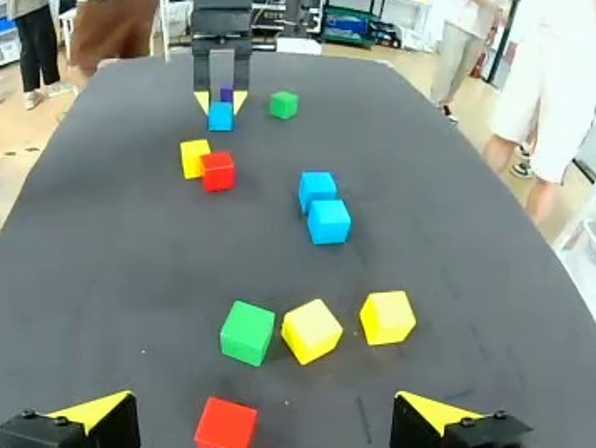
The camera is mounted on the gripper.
[request] If the robot collected items in top-down order as shown in the photo, which of the green cube located at x=246, y=331 or the blue cube located at x=328, y=214 would be collected earlier?
[reply] The blue cube.
[request] From the camera's perspective, is 'to the right of the small red cube located at x=227, y=423' a wrong description of where the blue cube located at x=328, y=214 is?
[reply] No.
